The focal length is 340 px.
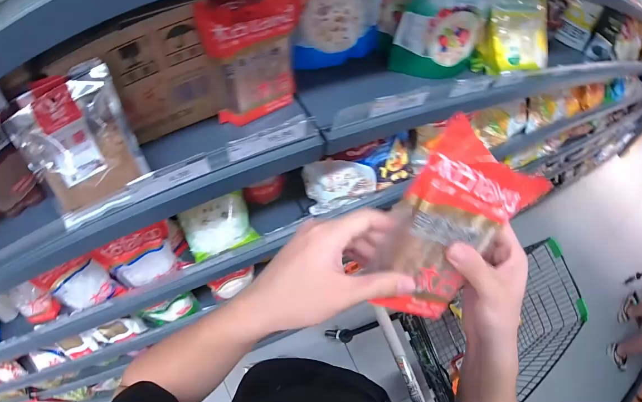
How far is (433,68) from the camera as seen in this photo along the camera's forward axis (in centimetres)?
53.3

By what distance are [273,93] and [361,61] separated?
19.9cm

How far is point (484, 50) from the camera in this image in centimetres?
54.1

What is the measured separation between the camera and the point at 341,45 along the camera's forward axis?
1.597ft

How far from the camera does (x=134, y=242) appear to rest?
48.0 cm

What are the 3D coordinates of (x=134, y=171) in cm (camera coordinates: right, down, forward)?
(-22.2, -4.0, 36.5)

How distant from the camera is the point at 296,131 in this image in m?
0.417

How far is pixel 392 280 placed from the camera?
11.33 inches

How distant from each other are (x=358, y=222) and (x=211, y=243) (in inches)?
15.25

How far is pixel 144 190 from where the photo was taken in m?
0.364

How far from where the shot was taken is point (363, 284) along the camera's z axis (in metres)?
0.284

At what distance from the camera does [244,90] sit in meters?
0.403

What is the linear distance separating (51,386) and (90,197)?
1158 mm

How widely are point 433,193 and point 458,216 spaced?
0.120 ft

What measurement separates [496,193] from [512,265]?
0.082 metres

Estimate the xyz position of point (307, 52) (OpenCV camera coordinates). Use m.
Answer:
(-0.016, -0.228, 0.486)

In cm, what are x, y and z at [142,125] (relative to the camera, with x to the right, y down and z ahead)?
(-23.1, -10.4, 39.7)
